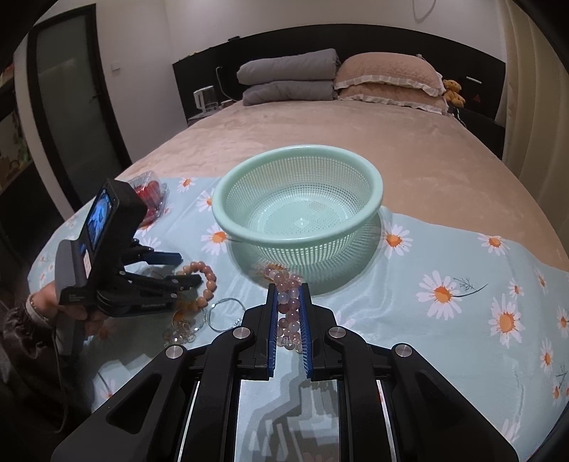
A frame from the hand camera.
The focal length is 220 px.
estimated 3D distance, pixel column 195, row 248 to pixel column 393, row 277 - 26.6 centimeters
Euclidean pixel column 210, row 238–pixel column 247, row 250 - 6.6 centimeters
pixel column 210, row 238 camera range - 31.1 centimeters
